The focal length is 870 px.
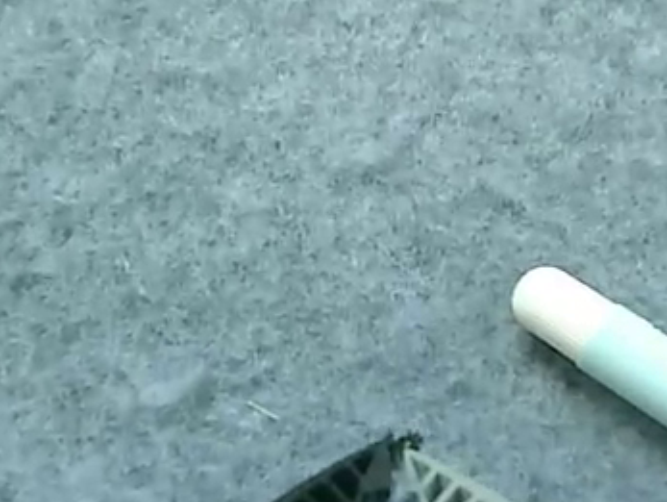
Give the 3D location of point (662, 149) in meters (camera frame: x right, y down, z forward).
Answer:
(0.055, -0.017, 0.144)

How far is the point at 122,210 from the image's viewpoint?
0.17 m

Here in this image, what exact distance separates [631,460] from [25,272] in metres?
0.12

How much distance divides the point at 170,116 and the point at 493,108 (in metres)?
0.06

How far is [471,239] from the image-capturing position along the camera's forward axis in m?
0.15

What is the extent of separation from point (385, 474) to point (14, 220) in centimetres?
9.5

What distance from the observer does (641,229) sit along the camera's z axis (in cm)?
14.2

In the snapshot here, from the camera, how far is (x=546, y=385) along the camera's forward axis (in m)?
0.14

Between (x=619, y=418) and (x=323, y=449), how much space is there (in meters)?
0.05

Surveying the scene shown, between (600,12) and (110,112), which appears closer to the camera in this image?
(600,12)

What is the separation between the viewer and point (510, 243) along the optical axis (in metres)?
0.15

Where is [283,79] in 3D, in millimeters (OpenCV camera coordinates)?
(-9, -32, 169)

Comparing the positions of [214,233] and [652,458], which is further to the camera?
[214,233]

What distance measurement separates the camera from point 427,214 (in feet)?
0.50

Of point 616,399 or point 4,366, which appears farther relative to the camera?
point 4,366

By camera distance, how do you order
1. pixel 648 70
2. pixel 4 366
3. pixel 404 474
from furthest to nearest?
pixel 4 366 → pixel 648 70 → pixel 404 474

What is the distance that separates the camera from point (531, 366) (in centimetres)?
14.1

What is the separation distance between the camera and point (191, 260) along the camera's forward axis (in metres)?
0.16

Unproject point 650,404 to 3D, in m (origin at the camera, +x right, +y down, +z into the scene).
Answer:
(0.049, 0.023, 0.129)

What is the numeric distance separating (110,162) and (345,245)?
0.05 metres

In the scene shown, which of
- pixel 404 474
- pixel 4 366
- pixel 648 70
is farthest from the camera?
pixel 4 366

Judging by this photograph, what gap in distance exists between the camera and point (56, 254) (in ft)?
0.57
